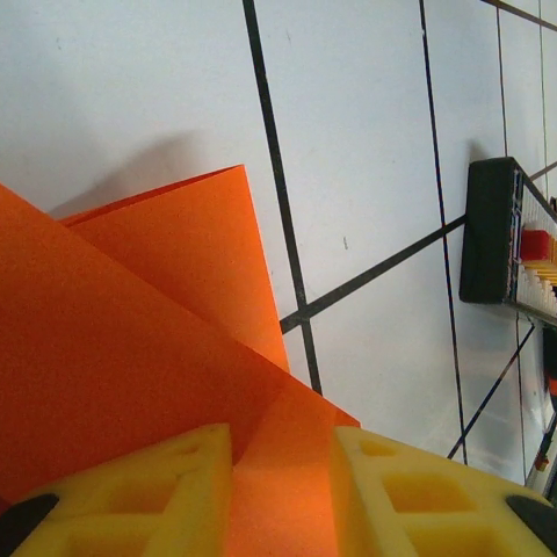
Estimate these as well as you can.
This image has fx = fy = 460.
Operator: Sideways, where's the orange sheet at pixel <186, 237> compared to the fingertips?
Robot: Left by 18 millimeters
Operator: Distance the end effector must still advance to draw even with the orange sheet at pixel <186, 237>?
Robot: 17 millimeters
